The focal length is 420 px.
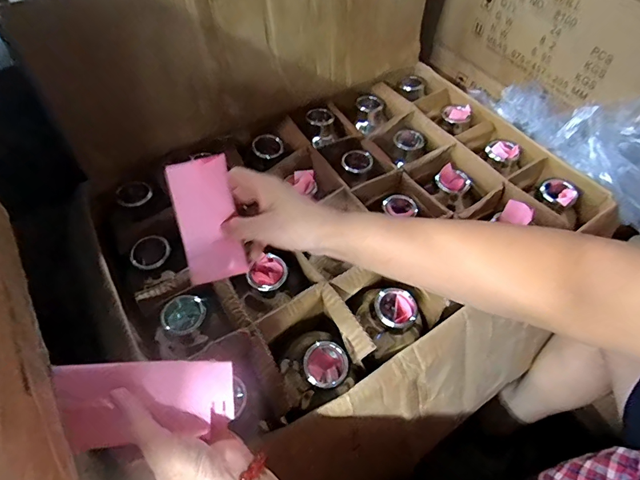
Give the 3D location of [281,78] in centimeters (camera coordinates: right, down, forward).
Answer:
(-6.4, -26.4, 68.0)

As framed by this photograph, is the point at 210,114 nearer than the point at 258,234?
No

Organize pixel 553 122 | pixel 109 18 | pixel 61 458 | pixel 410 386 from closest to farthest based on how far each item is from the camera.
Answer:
pixel 61 458 < pixel 410 386 < pixel 109 18 < pixel 553 122

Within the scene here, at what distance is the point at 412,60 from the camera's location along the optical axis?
0.816 m

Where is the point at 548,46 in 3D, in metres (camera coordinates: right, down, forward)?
(0.378, -0.321, 0.694)

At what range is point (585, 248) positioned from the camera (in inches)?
12.50

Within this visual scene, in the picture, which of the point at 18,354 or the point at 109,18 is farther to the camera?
the point at 109,18

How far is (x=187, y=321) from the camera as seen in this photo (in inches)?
19.04

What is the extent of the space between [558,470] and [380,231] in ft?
1.385

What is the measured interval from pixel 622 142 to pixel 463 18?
0.382 metres

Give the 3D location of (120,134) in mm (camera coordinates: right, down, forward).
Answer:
(-291, -154, 604)

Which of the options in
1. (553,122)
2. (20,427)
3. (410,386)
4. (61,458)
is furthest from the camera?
(553,122)

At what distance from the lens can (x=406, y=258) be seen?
1.218 feet

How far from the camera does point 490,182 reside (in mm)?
664

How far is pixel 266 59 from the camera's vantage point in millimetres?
650

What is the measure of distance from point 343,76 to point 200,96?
0.871ft

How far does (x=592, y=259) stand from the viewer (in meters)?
0.307

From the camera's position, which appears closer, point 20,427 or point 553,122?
point 20,427

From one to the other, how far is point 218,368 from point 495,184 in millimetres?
518

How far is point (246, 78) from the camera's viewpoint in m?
0.651

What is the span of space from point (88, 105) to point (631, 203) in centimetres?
79.5

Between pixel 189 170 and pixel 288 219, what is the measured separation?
0.322 ft

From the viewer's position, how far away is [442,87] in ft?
2.577
